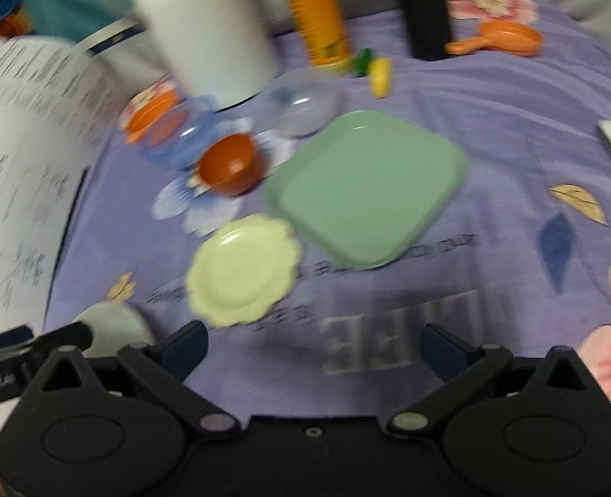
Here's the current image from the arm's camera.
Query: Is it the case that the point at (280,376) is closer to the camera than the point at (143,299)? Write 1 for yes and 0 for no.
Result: 1
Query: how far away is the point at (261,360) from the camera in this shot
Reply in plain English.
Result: Approximately 21.7 centimeters.
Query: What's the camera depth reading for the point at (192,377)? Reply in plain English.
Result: It's roughly 22.5 centimeters from the lens.
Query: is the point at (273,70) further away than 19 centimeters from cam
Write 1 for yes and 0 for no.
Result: 1
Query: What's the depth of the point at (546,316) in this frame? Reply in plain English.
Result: 16.3 centimeters or so.
